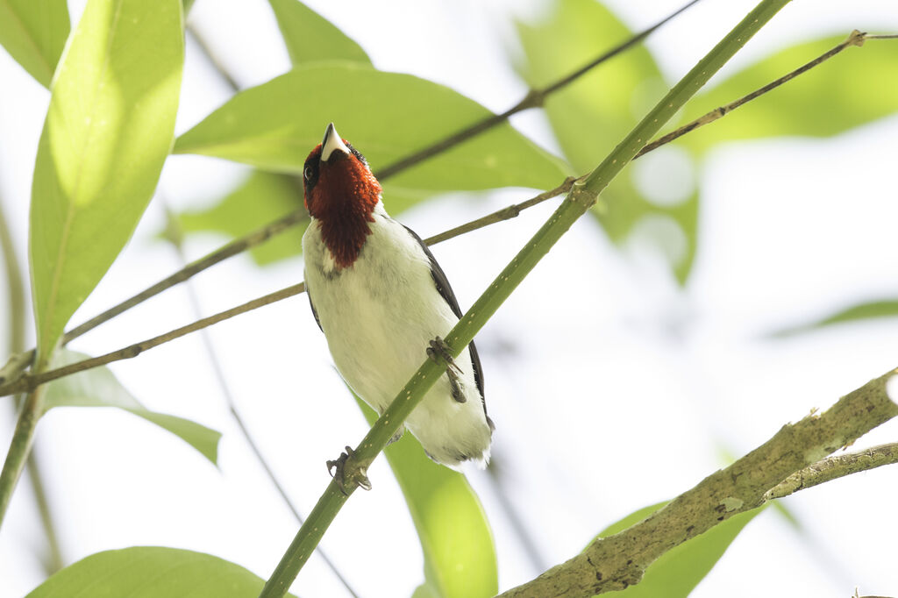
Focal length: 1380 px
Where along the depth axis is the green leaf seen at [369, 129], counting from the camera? 44.6 cm
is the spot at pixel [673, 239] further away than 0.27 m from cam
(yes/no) yes
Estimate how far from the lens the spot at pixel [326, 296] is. 54.2 cm
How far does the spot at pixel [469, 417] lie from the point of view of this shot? 59.7 cm
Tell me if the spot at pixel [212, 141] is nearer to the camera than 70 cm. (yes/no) yes
